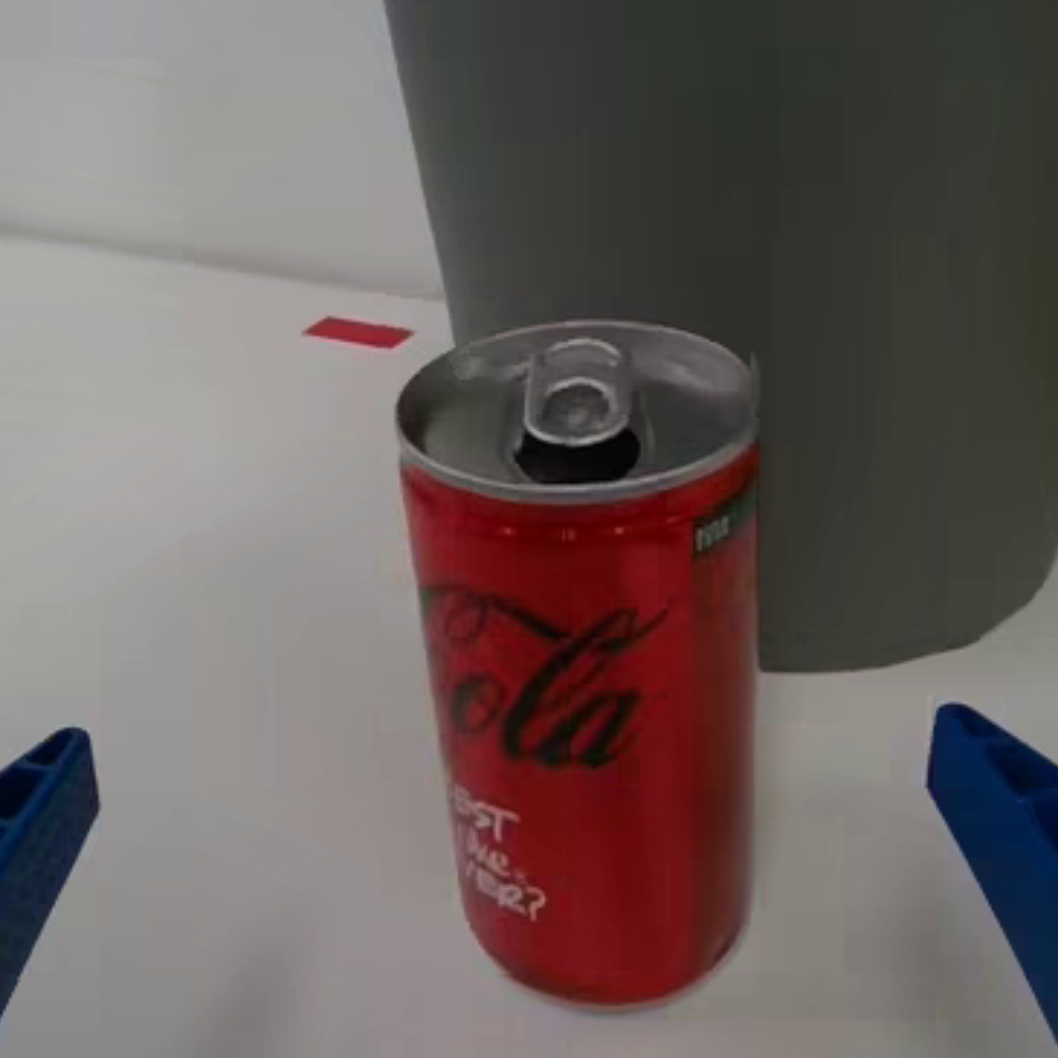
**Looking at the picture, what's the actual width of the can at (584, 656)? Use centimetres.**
I'd put it at 5.0 cm.

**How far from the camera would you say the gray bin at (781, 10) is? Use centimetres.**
Somewhere near 18.6 cm.

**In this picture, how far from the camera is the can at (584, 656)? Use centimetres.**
Maybe 15.2 cm.

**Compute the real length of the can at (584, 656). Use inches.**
Probably 4.4 in.

